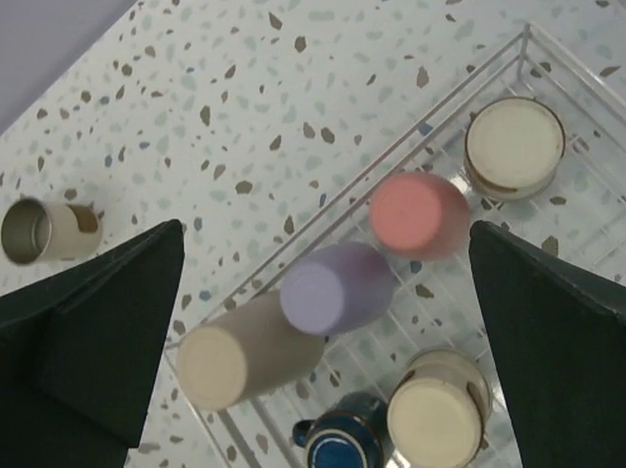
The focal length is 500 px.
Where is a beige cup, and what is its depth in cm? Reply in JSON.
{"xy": [246, 354], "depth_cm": 35.0}
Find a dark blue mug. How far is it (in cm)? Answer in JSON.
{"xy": [349, 437], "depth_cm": 36.6}
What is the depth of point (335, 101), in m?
0.539
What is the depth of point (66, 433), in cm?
8.7
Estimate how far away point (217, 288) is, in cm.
55.5
